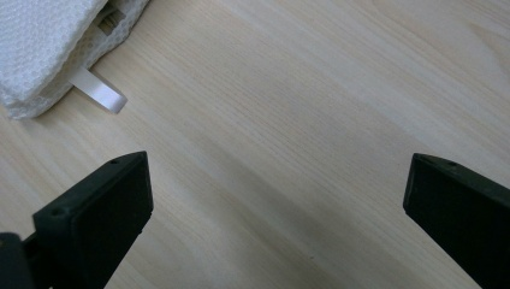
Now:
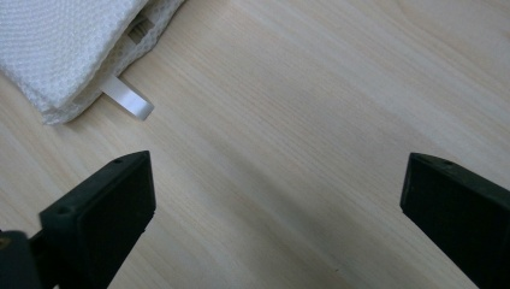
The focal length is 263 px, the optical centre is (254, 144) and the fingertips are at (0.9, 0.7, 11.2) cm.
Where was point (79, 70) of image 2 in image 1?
[45, 61]
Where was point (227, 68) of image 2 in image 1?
[202, 59]
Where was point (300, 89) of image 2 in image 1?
[274, 80]
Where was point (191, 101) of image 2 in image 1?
[166, 93]
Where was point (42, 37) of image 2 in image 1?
[4, 28]
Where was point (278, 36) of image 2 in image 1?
[252, 27]
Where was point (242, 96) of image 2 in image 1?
[216, 88]
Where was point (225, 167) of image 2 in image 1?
[200, 159]
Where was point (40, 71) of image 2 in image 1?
[2, 63]
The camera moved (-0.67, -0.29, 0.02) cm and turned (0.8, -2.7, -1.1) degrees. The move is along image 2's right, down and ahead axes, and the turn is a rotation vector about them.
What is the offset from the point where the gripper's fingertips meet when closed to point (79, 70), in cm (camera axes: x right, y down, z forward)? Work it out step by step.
Match in image 1: (45, 61)
Lens distortion: small, but the shift is too small to rely on once the turn is undone
Estimated depth ≈ 14.0 cm
Right of the camera = (x - centre x) × depth / focal length = (79 - 254) × 14.0 / 263 = -9.3 cm
Down from the camera = (y - centre y) × depth / focal length = (70 - 144) × 14.0 / 263 = -3.9 cm
Offset = (right, down, depth) - fingertips = (-9.3, -3.9, 14.0) - (0.9, 0.7, 11.2) = (-10.2, -4.6, 2.8) cm
Between the fingers? no
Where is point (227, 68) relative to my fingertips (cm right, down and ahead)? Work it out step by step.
Match in image 1: (202, 59)
Lens distortion: small, but the shift is too small to rely on once the turn is undone
Estimated depth ≈ 15.1 cm
Right of the camera = (x - centre x) × depth / focal length = (227 - 254) × 15.1 / 263 = -1.6 cm
Down from the camera = (y - centre y) × depth / focal length = (68 - 144) × 15.1 / 263 = -4.4 cm
Offset = (right, down, depth) - fingertips = (-1.6, -4.4, 15.1) - (0.9, 0.7, 11.2) = (-2.5, -5.1, 3.9) cm
Between the fingers? no
